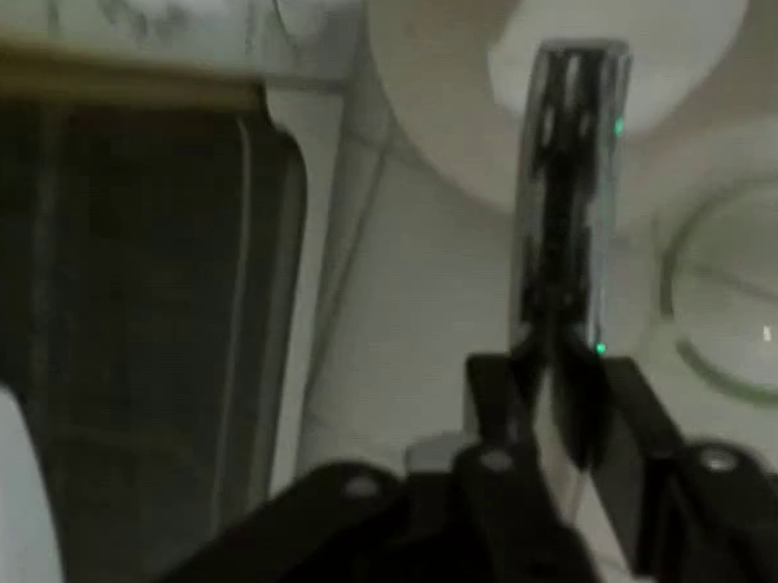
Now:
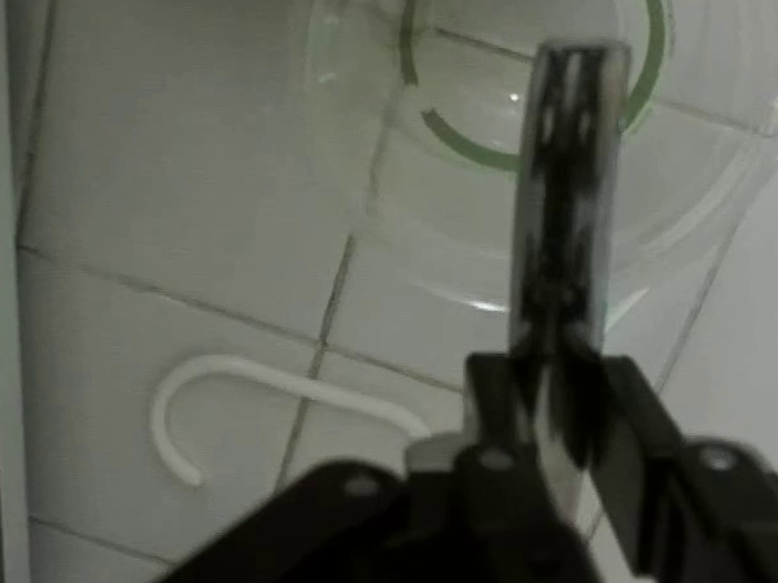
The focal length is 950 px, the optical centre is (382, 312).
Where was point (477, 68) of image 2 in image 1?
[733, 307]
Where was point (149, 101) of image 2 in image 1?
[430, 306]
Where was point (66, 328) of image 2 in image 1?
hidden
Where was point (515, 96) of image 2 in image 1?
[767, 335]
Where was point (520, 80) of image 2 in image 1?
[773, 321]
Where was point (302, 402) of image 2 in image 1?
out of view
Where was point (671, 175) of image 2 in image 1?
out of view
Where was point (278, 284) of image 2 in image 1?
hidden
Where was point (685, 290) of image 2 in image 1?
out of view
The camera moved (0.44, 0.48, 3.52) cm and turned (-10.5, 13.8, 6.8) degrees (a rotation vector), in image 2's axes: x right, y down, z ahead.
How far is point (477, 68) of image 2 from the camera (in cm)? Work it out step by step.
Same point in image 1: (733, 307)
Lens distortion: small
Without the rotation = (733, 307) rotated by (10.5, -13.8, -6.8) degrees = (481, 108)
Disparity in y = 108 − 68 = 40 px
Pixels from centre = 108 − 312 = -204 px
Depth = (focal length × move down − pixels from centre × move ahead) / disparity = (950 × 0.48 − (-204) × 3.52) / 40 = (456 − (-718.08)) / 40 = 1174.08 / 40 = 29.4 cm
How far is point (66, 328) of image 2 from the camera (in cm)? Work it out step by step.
Same point in image 1: hidden, so can't triangulate
Estimated depth ≈ 34.9 cm
